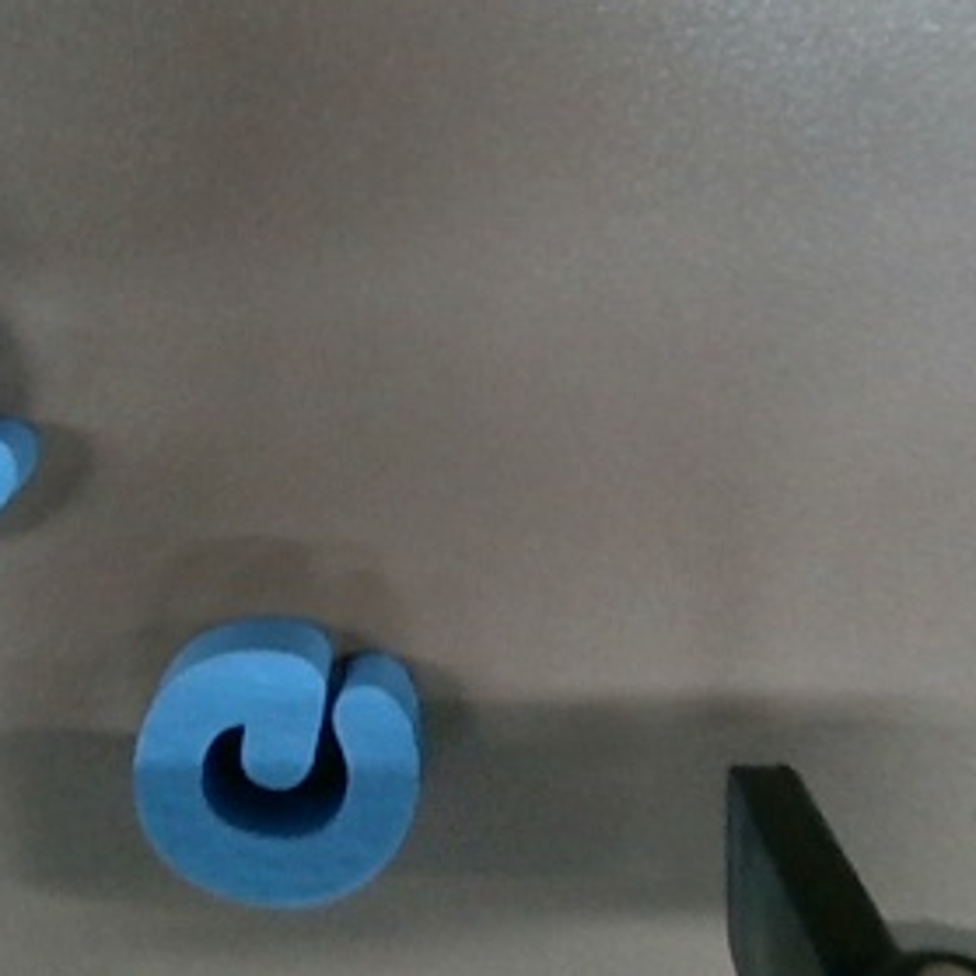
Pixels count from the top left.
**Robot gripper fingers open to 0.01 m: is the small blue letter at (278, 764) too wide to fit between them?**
yes

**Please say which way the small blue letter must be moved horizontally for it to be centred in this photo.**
right

